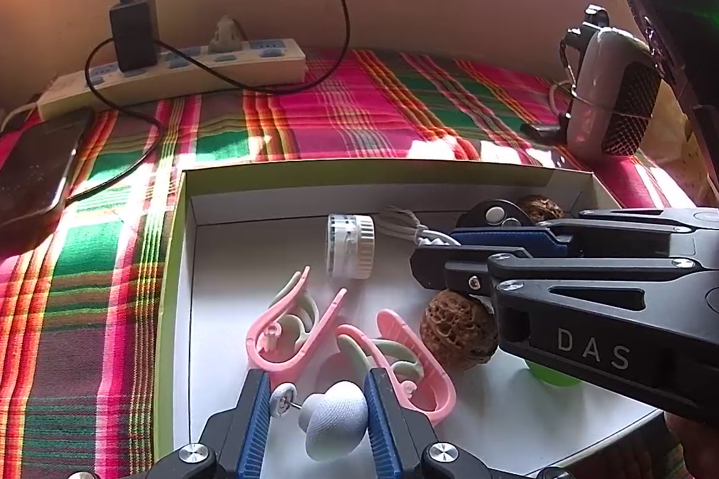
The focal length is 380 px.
Question: Looking at this picture, how long is the white jar (centimeters)?
Answer: 2.7 centimetres

Question: Hey, how wide's the white jar (centimeters)?
Answer: 1.9 centimetres

Question: Using depth, how far is the white jar located at (349, 246) from the phone located at (30, 184) (centimeters)?
Answer: 20.8 centimetres

Question: Estimate the camera's range to the phone. (in centimeters)
Answer: 19.0 centimetres

Question: Out of the white jar and the power strip, which one is the farther away?
Answer: the power strip

